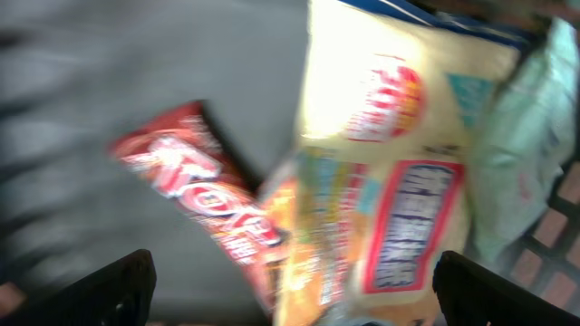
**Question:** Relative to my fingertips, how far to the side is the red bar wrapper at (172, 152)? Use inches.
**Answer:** 2.5 in to the left.

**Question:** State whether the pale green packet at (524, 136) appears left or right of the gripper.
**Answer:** Right.

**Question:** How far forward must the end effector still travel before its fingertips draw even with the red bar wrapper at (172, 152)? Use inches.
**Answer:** 2.9 in.

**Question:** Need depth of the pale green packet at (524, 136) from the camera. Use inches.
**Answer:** 5.5 in.

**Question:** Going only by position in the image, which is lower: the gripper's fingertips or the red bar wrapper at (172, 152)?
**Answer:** The gripper's fingertips.

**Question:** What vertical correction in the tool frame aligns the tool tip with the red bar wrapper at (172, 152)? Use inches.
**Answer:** 0.3 in up.

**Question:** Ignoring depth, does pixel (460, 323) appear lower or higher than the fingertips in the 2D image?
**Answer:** Lower.

